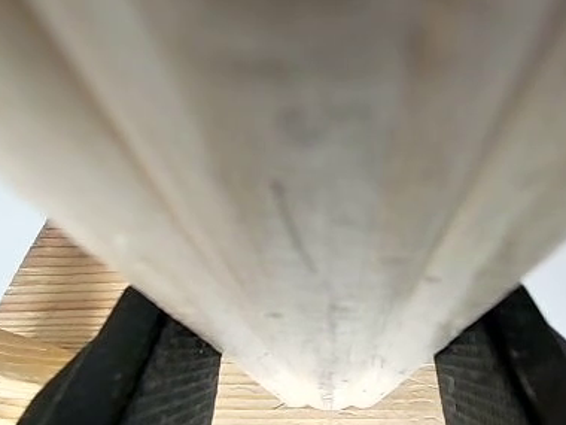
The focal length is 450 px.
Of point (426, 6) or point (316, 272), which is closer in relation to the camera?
point (426, 6)

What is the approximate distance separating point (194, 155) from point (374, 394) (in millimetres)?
73

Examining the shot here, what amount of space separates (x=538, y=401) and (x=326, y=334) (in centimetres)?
2.9

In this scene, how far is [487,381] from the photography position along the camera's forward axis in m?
0.06

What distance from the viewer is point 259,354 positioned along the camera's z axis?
7.6 centimetres

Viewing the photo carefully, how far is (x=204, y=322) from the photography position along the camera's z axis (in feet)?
0.23

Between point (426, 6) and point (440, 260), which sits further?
point (440, 260)

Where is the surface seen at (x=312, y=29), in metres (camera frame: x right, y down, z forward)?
(0.002, -0.014, 0.036)

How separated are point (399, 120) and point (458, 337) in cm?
4.7

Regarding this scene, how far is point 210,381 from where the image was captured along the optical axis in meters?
0.08

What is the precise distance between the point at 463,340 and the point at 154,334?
0.156 feet

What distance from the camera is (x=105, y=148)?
0.151ft

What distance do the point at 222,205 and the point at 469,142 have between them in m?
0.03

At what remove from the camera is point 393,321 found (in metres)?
0.07

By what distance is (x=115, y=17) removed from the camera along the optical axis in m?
0.04

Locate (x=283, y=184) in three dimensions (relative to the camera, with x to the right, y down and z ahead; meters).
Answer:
(0.000, -0.003, 0.047)

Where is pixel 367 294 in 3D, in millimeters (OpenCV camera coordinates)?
(11, 11, 60)

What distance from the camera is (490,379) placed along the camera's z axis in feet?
0.20

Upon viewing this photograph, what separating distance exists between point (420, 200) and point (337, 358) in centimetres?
3.7

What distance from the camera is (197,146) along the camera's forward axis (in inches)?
1.76
